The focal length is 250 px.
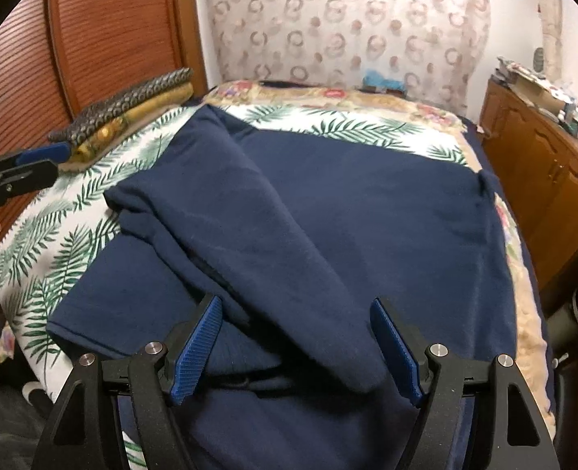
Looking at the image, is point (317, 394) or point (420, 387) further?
point (317, 394)

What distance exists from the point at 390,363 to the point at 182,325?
0.264ft

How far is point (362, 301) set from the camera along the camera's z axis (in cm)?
13.6

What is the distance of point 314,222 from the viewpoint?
0.188m

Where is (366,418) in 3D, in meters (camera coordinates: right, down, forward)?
(0.036, 0.087, 0.091)

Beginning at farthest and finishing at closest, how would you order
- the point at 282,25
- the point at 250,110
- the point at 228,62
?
the point at 228,62, the point at 282,25, the point at 250,110

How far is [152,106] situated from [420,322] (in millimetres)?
517

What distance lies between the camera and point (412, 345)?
0.233 feet

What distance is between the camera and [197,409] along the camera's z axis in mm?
92

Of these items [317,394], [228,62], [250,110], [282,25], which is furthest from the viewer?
[228,62]

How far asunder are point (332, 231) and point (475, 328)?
0.398 ft

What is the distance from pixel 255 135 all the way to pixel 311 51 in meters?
1.876

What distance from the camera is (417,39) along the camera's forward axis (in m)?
1.251

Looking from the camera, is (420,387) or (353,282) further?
(353,282)

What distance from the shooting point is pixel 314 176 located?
23.0cm

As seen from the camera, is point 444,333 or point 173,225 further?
point 173,225

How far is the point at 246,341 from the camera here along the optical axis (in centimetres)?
11.1

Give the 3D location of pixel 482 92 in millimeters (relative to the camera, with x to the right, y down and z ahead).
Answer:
(1560, -1152, 1322)

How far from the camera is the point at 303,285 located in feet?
0.387

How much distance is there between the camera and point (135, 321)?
116 mm

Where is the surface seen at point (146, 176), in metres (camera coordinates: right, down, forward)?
(-0.134, -0.054, 0.203)

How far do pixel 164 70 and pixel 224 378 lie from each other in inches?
55.75

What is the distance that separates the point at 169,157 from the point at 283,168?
11.9cm
